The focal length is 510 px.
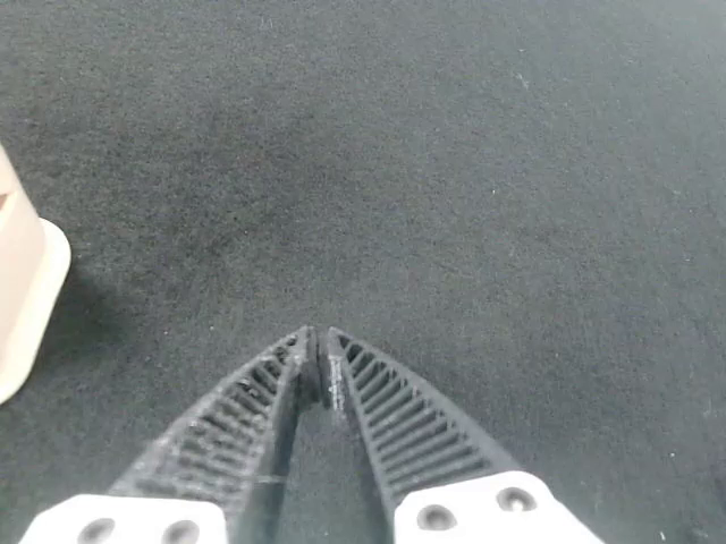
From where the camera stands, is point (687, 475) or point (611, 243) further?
point (611, 243)

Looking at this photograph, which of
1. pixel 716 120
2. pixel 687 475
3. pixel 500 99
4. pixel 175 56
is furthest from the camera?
pixel 716 120

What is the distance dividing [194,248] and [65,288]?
0.137ft

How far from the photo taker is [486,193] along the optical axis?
8.78 inches

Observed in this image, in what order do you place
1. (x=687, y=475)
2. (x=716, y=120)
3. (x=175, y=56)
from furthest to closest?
(x=716, y=120)
(x=175, y=56)
(x=687, y=475)

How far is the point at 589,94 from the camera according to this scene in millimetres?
268

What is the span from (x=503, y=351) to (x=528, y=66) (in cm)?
15.9

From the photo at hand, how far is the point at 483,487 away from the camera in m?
0.081

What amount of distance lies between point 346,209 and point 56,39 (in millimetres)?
137

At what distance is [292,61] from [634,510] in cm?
22.2

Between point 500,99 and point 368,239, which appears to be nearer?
point 368,239

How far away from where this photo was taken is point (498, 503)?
79 mm

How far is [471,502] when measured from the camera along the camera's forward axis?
78 mm

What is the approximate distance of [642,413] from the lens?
19.3 cm

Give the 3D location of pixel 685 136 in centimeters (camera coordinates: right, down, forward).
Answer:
(17.2, -6.7, 27.0)

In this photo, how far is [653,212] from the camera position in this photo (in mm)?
240

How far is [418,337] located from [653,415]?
9.4cm

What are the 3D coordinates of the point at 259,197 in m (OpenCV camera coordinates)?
(-0.037, -0.025, 0.197)

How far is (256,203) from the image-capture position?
196mm

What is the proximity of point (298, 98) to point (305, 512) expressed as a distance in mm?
162

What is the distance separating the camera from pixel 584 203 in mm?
233

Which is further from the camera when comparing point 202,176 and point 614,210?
point 614,210

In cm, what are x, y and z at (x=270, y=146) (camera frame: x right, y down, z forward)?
(-3.5, -4.8, 20.9)
